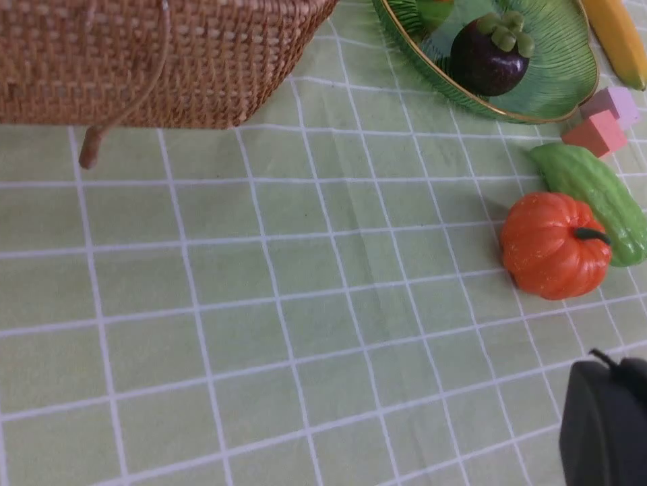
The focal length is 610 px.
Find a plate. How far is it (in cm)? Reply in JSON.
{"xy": [423, 22], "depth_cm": 51.5}
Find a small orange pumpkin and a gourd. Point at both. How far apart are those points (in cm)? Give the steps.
Small orange pumpkin: at (555, 244), depth ≈ 42.5 cm
Gourd: at (579, 176), depth ≈ 48.7 cm
Difference across the image ≈ 6.6 cm
Depth difference = 48.7 - 42.5 = 6.2 cm
Distance = √(difference across the image² + depth difference²) = √(6.6² + 6.2²) = 9.1 cm
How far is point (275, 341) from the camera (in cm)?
34.3
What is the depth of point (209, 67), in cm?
31.6
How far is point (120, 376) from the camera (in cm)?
29.7
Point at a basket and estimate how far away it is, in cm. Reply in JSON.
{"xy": [100, 63], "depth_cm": 29.0}
